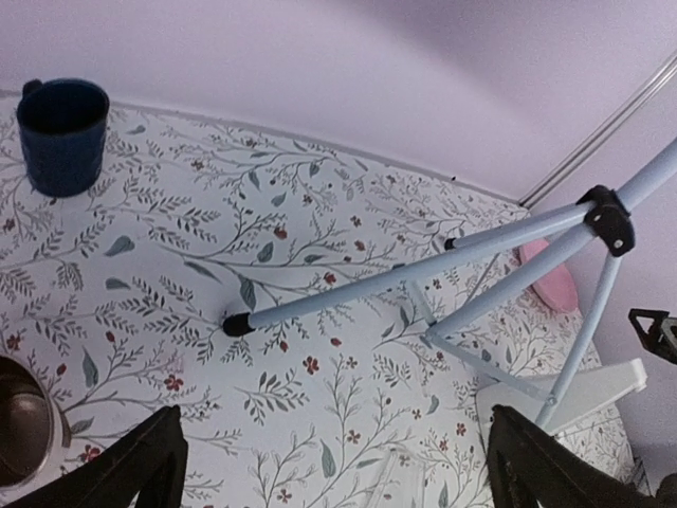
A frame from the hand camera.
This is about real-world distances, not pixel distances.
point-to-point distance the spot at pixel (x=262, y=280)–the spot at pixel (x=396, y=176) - 13 inches
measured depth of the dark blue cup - 9 inches
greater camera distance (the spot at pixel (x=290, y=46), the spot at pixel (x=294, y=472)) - the spot at pixel (x=290, y=46)
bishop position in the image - not in this picture
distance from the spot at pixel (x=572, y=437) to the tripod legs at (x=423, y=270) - 19 inches
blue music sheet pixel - blue music sheet not visible
